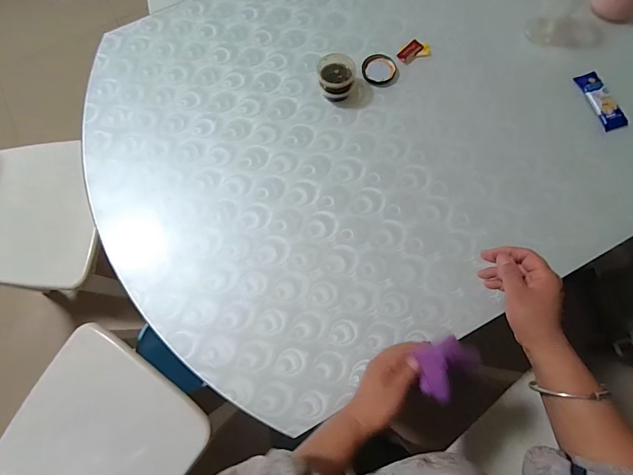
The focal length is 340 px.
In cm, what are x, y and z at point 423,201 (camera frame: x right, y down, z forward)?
(18.7, -6.3, 60.3)

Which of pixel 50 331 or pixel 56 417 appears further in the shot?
pixel 50 331

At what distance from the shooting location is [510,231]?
0.59 m

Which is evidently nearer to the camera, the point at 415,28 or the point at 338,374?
the point at 338,374

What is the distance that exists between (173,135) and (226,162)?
117 millimetres

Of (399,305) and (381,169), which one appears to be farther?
(381,169)

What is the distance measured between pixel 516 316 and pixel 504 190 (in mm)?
294

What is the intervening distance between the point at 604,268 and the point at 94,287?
148.2cm

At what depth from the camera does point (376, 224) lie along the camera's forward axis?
0.59 m

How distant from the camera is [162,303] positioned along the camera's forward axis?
569 millimetres

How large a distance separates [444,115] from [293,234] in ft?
1.21

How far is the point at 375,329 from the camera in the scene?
547 mm

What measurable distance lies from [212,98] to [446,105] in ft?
1.47

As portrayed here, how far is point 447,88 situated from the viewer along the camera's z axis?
670mm

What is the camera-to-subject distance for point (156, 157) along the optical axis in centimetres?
63.1

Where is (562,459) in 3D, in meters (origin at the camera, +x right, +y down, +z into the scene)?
(0.220, 0.198, 0.308)

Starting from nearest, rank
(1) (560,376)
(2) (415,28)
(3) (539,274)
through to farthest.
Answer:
(1) (560,376) < (3) (539,274) < (2) (415,28)

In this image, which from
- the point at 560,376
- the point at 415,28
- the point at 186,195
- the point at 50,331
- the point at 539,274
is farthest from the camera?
the point at 50,331

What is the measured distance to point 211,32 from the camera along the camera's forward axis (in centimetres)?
70.6

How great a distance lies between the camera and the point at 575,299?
1.16m

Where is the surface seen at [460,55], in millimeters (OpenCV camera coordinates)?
(286, -359, 682)

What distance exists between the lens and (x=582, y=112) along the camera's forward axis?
2.069ft

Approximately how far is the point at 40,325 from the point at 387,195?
4.808 ft
